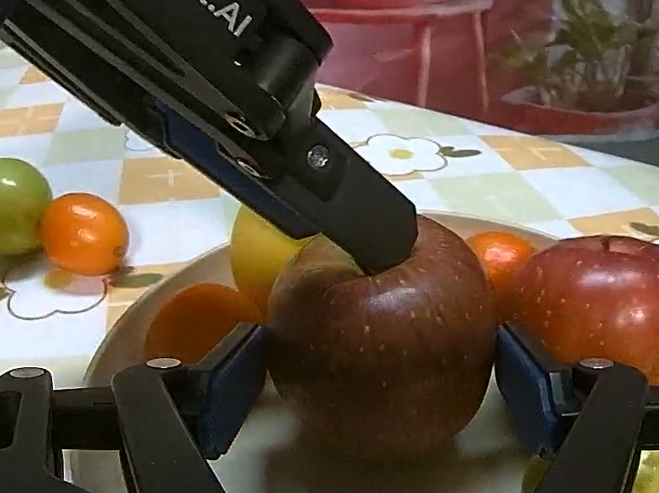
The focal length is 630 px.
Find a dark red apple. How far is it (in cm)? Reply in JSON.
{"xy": [384, 363], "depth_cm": 11.9}
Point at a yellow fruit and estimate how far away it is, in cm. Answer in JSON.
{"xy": [258, 253], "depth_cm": 19.9}
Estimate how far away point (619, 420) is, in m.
0.08
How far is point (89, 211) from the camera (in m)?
0.24
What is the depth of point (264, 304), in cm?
19.8
